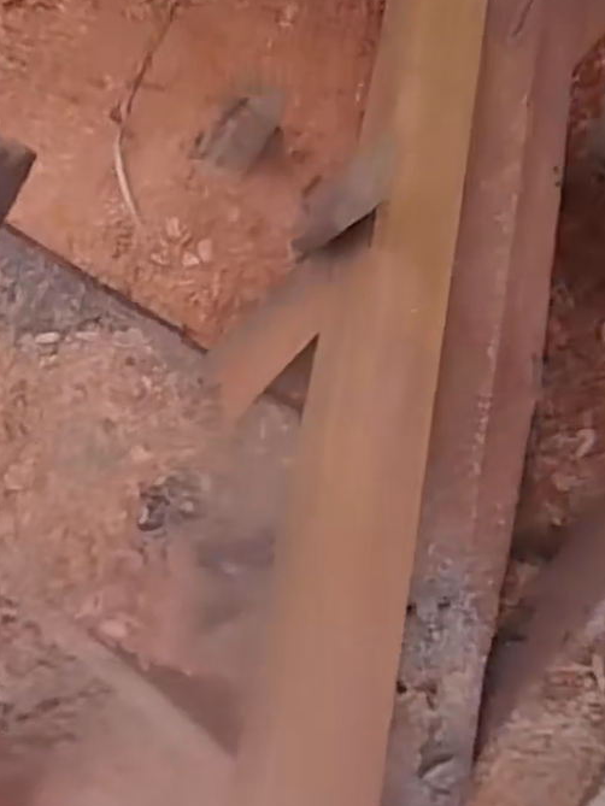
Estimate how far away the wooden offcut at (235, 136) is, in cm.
50.2
